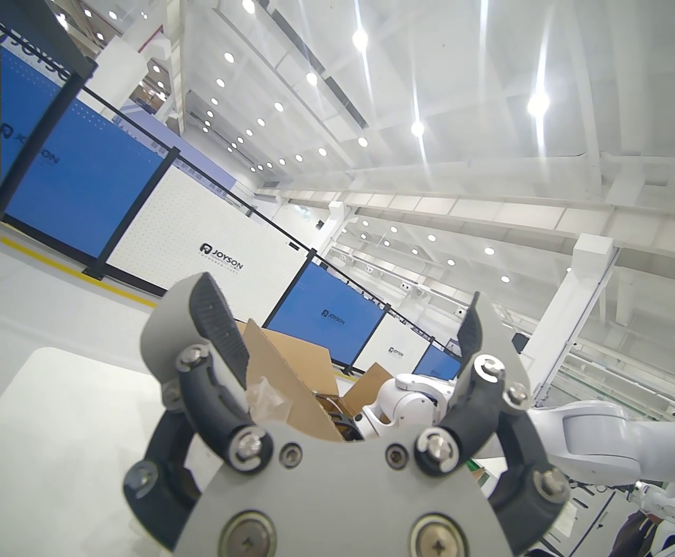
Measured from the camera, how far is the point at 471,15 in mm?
4940

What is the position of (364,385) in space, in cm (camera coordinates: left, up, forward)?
(-4.8, -25.7, 60.3)

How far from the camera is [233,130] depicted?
12.599m

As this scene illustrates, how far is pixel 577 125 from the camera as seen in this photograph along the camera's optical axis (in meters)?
5.674

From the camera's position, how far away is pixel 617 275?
6.668 meters

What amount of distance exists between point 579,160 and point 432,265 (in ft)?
20.988

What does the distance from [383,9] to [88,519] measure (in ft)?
29.242

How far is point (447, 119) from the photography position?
7.500 m

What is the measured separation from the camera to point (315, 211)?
13354 mm

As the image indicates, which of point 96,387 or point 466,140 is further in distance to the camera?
point 466,140

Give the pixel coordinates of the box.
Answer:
[295,364]

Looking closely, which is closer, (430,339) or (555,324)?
(430,339)

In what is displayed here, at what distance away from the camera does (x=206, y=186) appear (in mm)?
2152

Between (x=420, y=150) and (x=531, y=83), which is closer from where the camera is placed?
(x=531, y=83)

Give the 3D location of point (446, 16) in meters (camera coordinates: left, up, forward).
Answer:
(-2.282, 5.913, 5.220)

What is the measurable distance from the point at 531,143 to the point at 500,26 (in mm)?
3122

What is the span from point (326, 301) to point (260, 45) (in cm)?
1046.2

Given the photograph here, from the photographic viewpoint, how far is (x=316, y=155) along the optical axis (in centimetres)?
1234.0
